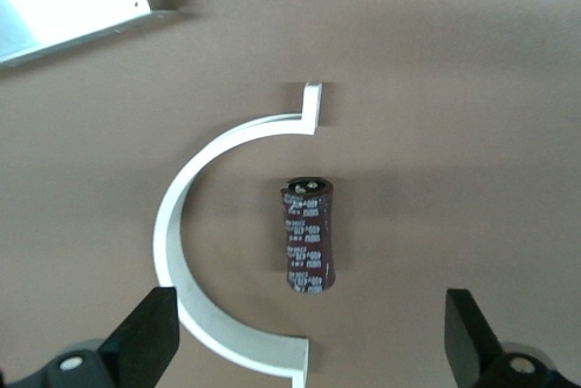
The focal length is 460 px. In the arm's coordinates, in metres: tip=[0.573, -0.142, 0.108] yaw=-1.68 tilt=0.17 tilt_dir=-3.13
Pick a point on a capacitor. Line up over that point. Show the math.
Capacitor: at (309, 233)
Going straight down, the gripper lands at: (317, 216)
Gap right in the image: about -0.005 m
Gap up in the image: about -0.012 m
Image right, in the arm's axes = (cos(yaw), sin(yaw)) = (cos(-1.68), sin(-1.68)) = (-0.109, -0.994)
Image up, in the arm's axes = (-sin(yaw), cos(yaw)) = (0.994, -0.109)
Move = gap right * image right + gap up * image up = -0.005 * (-0.109, -0.994) + (-0.012) * (0.994, -0.109) = (-0.011, 0.006) m
Target = tip + move = (0.573, -0.142) + (-0.011, 0.006) = (0.562, -0.136) m
Distance to move = sqrt((-0.011)^2 + 0.006^2) = 0.013 m
Lined up before the move (within 0.02 m)? 0.013 < 0.02, so yes
